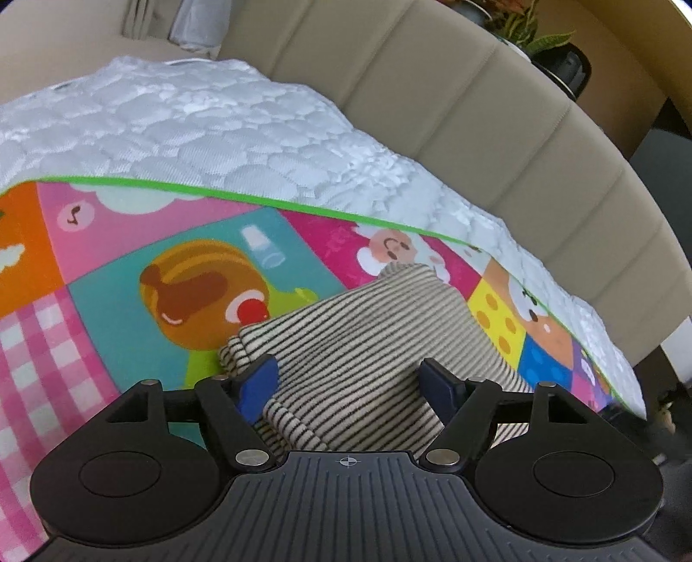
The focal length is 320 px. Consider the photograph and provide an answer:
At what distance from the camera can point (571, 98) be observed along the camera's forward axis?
27.45 inches

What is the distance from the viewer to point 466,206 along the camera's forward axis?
0.590 metres

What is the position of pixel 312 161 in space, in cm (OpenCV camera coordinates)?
(-4.5, -16.1, 39.7)

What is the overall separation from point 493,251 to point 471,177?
0.568 feet

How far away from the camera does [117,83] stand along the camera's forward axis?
30.0 cm

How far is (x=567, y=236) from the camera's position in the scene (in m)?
0.587

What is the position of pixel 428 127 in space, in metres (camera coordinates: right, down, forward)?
(0.159, -0.312, 0.569)

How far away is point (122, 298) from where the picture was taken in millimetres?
160

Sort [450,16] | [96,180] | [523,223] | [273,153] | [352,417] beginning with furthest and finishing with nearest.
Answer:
1. [523,223]
2. [450,16]
3. [273,153]
4. [96,180]
5. [352,417]

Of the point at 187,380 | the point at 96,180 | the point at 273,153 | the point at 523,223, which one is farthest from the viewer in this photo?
the point at 523,223

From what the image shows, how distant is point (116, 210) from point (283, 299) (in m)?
0.146

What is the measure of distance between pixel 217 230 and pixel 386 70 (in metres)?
0.512

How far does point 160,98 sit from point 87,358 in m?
0.364

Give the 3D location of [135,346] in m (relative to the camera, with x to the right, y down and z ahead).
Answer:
(-0.118, 0.033, 0.151)

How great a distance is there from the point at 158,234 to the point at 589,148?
72.5cm

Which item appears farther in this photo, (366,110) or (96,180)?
(366,110)

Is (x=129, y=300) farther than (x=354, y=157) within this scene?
No

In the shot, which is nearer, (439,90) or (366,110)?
(439,90)

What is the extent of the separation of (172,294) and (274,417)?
4.36 inches

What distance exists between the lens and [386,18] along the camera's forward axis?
46.9 centimetres

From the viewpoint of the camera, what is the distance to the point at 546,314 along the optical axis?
44.4 cm

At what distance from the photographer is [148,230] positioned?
19.8 cm

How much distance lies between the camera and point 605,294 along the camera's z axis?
0.616m
